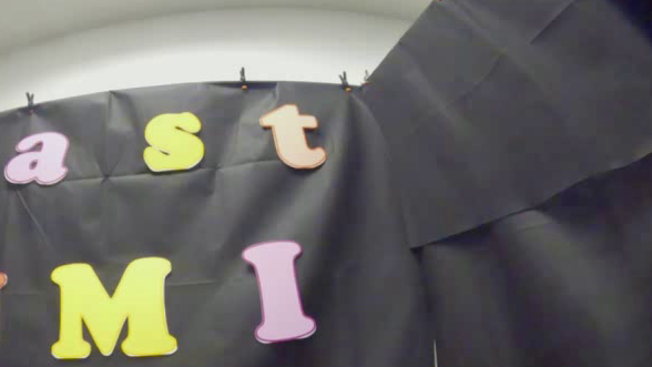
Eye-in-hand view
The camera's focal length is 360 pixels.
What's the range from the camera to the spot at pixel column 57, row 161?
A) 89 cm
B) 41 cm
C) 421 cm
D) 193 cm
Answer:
A) 89 cm
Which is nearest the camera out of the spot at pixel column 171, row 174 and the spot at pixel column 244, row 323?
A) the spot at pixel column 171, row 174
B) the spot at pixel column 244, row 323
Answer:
B) the spot at pixel column 244, row 323
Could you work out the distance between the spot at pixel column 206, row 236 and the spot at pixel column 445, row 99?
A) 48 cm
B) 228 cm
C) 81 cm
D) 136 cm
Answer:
C) 81 cm
